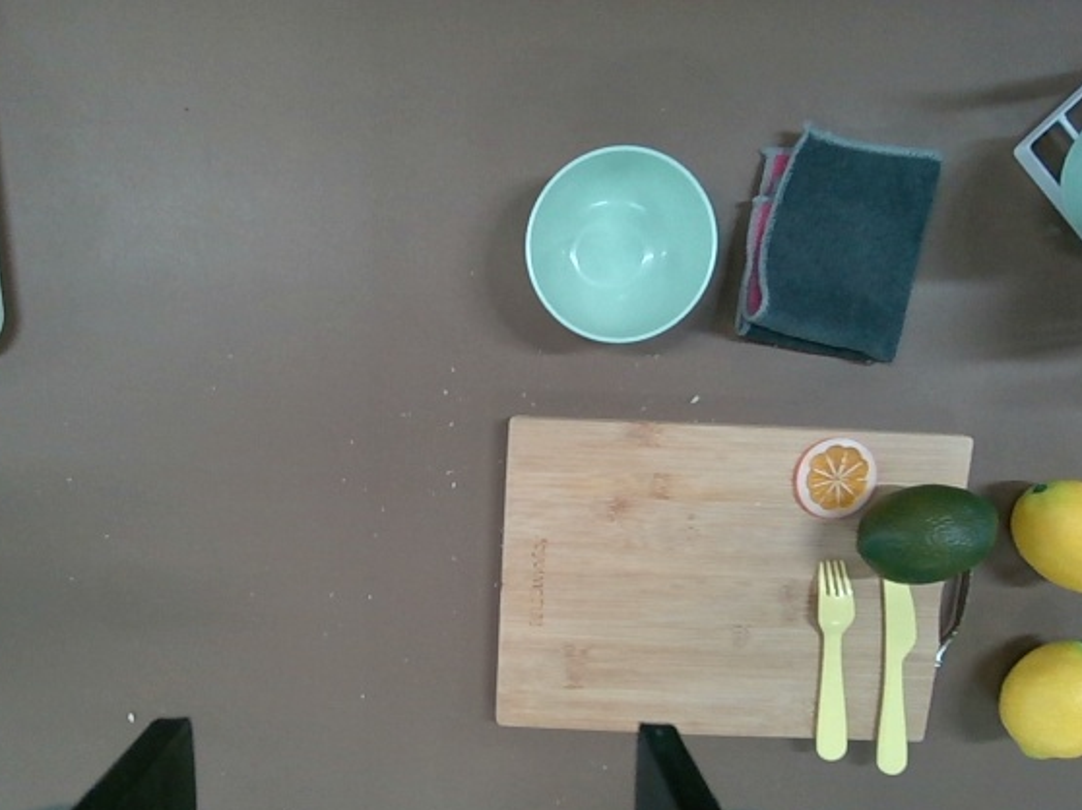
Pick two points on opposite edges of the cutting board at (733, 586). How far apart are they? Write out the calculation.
Physical size ≈ 23.4 cm
Edges: (727, 733), (740, 427)
Size in the image = sqrt((740 - 727)^2 + (733 - 427)^2) = 306 px
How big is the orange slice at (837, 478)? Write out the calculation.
Physical size ≈ 5.6 cm
Edges: (795, 478), (875, 478)
Size in the image = 875 - 795 = 80 px
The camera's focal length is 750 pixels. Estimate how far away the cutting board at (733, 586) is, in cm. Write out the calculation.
Distance = focal length * physical size / size in the image = 750 * 23.4 / 306 = 57.4 cm
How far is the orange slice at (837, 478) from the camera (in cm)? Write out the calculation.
Distance = focal length * physical size / size in the image = 750 * 5.6 / 80 = 52.5 cm
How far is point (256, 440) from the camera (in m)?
0.55
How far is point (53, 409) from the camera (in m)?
0.55
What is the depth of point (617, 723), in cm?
56.7
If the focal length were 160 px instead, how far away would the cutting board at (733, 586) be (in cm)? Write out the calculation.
Distance = focal length * physical size / size in the image = 160 * 23.4 / 306 = 12.2 cm
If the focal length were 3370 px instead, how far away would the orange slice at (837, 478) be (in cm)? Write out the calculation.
Distance = focal length * physical size / size in the image = 3370 * 5.6 / 80 = 235.9 cm
